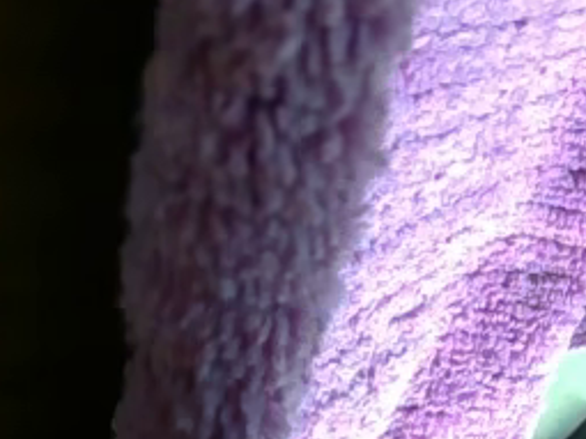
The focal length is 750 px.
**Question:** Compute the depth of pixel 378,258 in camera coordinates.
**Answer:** 0.117 metres

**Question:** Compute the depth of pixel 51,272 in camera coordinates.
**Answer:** 0.066 metres

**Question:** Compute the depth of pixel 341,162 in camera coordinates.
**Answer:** 0.071 metres

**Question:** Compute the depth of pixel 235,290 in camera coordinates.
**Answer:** 0.072 metres

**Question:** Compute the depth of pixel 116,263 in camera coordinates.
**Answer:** 0.073 metres

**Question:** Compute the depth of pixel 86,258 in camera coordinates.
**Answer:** 0.069 metres

